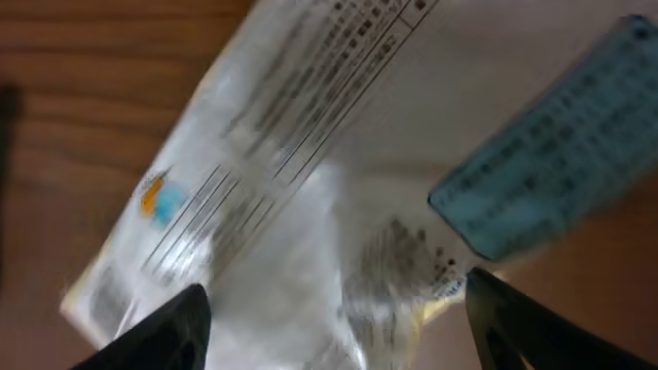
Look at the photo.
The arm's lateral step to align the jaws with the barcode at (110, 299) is 4in to the left.
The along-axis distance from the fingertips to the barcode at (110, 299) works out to 2in.
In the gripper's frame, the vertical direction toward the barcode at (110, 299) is down.
